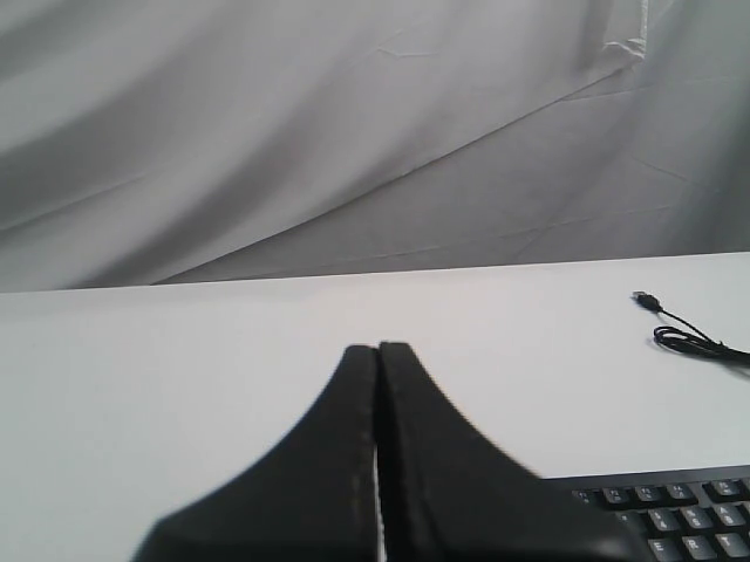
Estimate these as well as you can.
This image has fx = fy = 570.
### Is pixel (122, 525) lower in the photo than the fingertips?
yes

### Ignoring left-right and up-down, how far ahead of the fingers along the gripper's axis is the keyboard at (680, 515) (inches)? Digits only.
2.9

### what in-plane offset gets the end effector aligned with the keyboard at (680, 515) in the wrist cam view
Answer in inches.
4.6 to the right; 3.9 down

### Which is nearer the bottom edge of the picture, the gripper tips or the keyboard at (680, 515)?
the keyboard at (680, 515)

